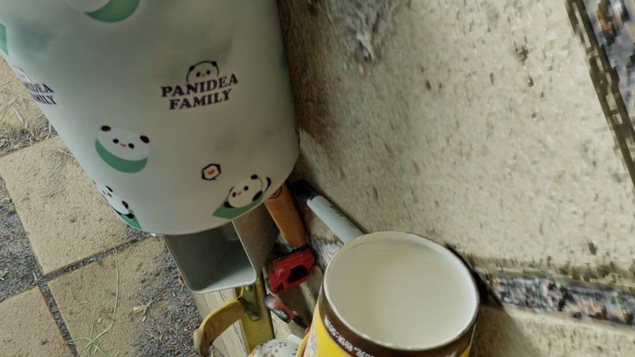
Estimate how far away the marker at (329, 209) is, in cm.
60.9
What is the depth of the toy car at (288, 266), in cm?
78.4
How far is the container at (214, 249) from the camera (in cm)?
78.1
